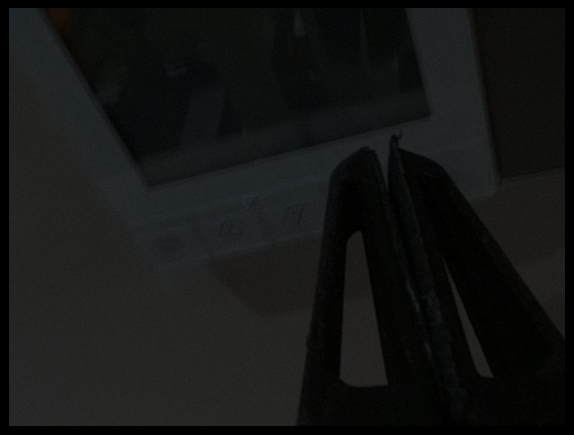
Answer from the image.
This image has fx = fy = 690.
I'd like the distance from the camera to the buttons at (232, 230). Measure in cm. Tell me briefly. About 15.9 cm.
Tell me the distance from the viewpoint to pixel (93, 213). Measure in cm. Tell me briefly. I'd estimate 17.9 cm.
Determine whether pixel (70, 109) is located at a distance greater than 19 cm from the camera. no
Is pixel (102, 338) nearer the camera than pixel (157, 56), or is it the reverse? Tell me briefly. I'd say pixel (157, 56).
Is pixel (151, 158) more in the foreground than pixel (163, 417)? yes
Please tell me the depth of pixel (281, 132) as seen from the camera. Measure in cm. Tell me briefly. About 14.2 cm from the camera.
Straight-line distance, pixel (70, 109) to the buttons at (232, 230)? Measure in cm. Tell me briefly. Looks like 4.5 cm.
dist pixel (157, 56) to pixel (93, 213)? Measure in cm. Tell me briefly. About 6.2 cm.
